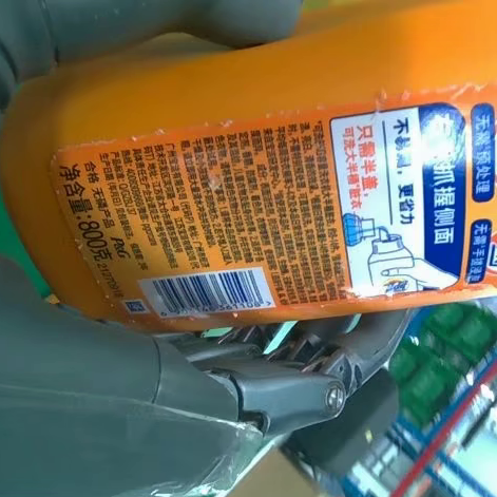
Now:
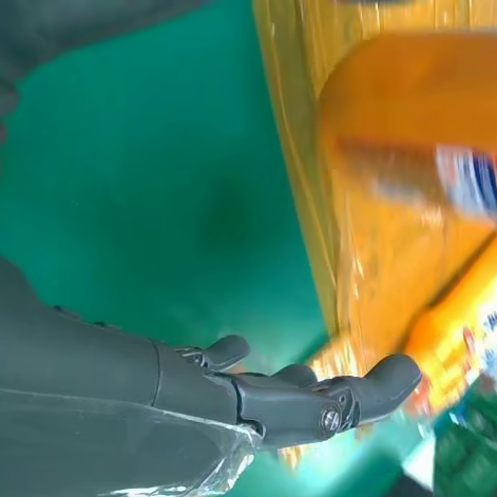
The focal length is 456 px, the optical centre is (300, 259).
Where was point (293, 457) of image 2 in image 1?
hidden
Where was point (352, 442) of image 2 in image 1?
hidden
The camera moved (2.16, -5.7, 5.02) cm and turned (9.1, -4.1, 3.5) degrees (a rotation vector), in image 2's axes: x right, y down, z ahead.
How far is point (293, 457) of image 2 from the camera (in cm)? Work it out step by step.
Match in image 1: hidden, so can't triangulate
Depth ≈ 48.1 cm
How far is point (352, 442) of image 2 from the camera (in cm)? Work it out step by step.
Match in image 1: hidden, so can't triangulate
Depth ≈ 60.2 cm
